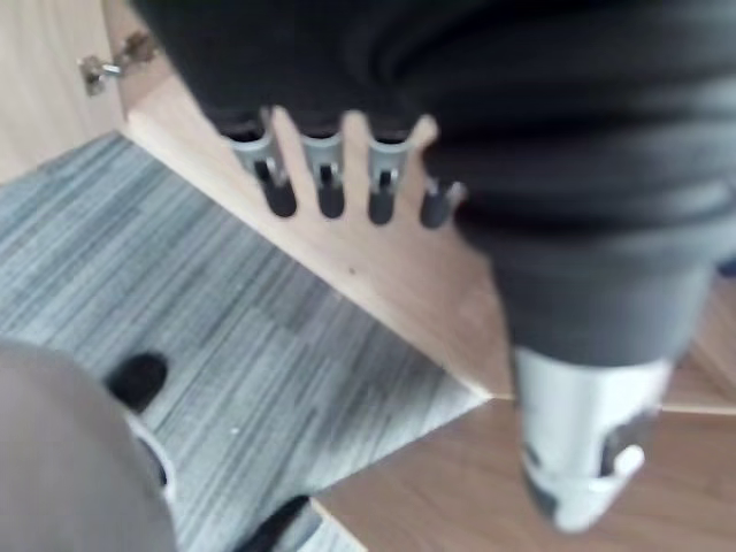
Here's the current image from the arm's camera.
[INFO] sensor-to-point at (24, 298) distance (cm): 45
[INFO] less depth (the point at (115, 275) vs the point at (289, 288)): point at (115, 275)
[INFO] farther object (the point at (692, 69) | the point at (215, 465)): point at (215, 465)
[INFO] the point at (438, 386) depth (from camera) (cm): 74
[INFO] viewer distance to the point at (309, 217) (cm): 60
